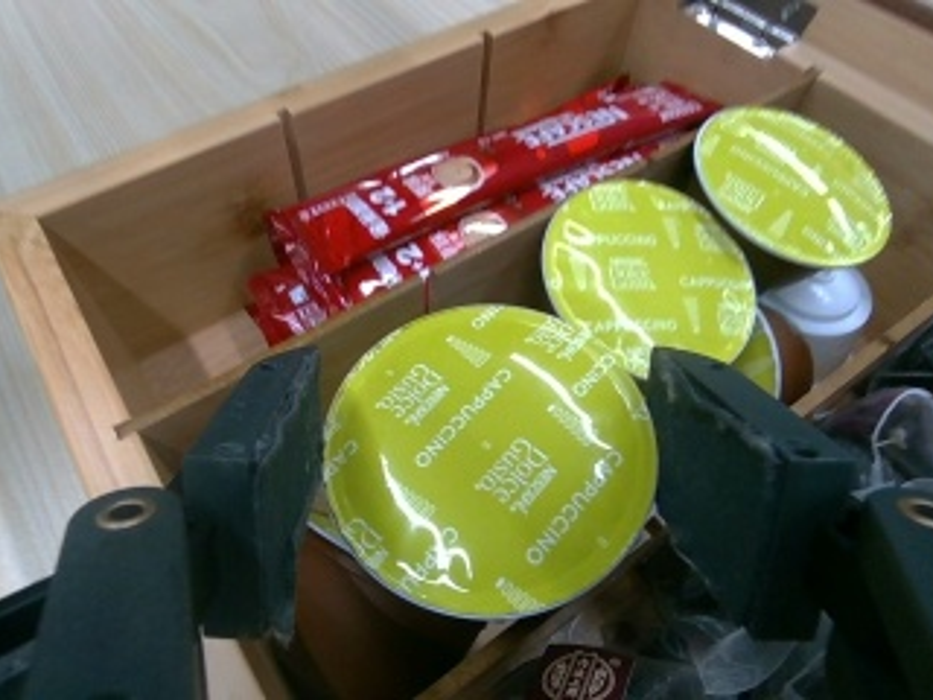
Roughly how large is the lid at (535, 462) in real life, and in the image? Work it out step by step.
Real size ≈ 4.6 cm
Endpoints: (328, 462), (654, 462)
Size in pixels = 654 - 328 = 326 px
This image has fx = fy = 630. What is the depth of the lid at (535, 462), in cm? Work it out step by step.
Distance from the camera = focal length * real size / size in pixels = 630 * 4.6 / 326 = 8.9 cm
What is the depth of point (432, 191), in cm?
17.9
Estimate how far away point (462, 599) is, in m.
0.081
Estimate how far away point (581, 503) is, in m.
0.085
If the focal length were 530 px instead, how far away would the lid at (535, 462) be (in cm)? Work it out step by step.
Distance from the camera = focal length * real size / size in pixels = 530 * 4.6 / 326 = 7.5 cm
